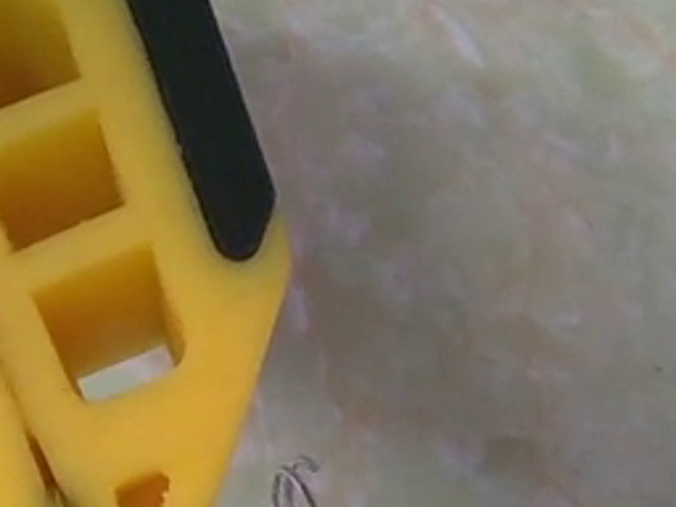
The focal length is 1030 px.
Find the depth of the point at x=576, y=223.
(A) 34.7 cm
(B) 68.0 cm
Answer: A
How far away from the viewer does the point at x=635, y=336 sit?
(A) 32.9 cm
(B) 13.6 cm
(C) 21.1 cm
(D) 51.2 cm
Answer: A
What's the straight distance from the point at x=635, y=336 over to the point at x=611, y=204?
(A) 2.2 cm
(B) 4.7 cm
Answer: B
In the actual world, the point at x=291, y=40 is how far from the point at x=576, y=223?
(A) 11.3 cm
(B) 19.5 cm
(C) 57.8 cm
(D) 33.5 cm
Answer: A
